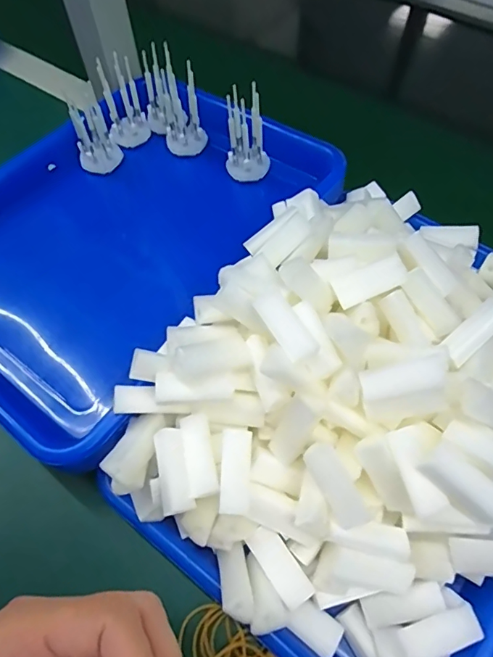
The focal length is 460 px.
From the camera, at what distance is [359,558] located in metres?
0.25

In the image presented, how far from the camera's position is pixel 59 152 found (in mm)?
423

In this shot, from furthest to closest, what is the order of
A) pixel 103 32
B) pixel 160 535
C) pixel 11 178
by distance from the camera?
pixel 103 32 → pixel 11 178 → pixel 160 535

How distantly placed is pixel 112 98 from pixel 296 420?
1.131 ft

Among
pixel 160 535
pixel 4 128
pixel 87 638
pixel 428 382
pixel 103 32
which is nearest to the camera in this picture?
pixel 87 638

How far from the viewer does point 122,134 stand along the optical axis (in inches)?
17.69

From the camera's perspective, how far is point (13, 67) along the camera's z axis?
0.62m

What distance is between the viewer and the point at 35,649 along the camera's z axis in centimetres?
16.7

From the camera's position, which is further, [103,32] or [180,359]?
[103,32]

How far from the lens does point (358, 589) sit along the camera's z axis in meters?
0.26

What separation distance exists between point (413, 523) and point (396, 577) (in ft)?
0.10

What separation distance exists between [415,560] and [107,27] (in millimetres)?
521

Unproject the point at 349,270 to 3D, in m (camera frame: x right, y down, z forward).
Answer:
(0.066, -0.037, 0.293)

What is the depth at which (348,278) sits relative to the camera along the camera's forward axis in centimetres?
29.3

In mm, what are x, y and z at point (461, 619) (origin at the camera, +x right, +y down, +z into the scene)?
(115, 156, 245)

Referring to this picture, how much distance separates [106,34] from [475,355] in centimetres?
44.6

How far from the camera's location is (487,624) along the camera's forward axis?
25.0 cm

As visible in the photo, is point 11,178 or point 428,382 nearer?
point 428,382

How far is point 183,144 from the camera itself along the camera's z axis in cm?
43.3

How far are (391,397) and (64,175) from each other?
1.180 feet

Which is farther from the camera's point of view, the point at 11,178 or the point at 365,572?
the point at 11,178

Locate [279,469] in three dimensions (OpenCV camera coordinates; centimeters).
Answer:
(1.9, 8.3, 27.0)

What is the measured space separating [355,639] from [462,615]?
60 mm
